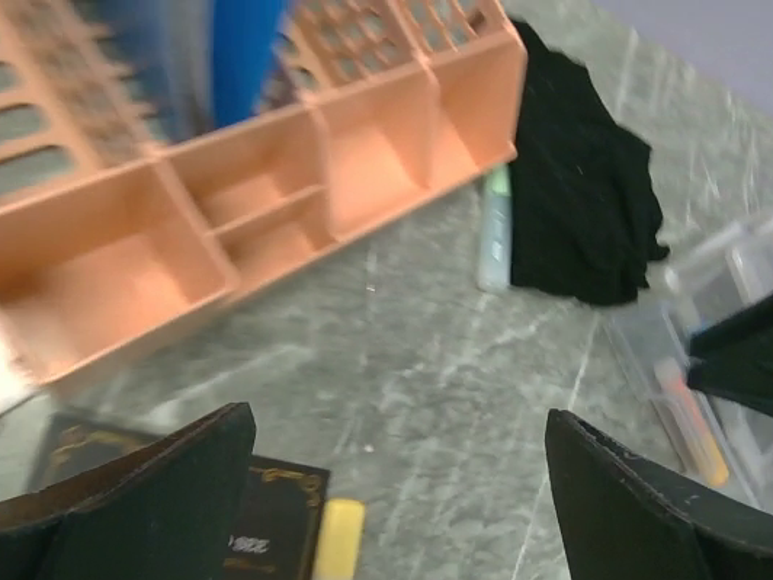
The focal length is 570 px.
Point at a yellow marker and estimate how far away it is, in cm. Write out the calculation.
Location: (702, 444)
Edge pixels: (663, 359), (720, 485)
Apparent size = √((720 − 663)² + (485 − 359)²) = 138 px
Actual size ≈ 11.9 cm
Distance = focal length × actual size ÷ apparent size = 570 × 11.9 ÷ 138 = 49.2 cm
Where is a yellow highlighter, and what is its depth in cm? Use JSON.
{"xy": [343, 516], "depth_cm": 32.6}
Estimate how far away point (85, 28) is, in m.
0.311
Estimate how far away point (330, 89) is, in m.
0.380
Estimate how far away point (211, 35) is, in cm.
22.6
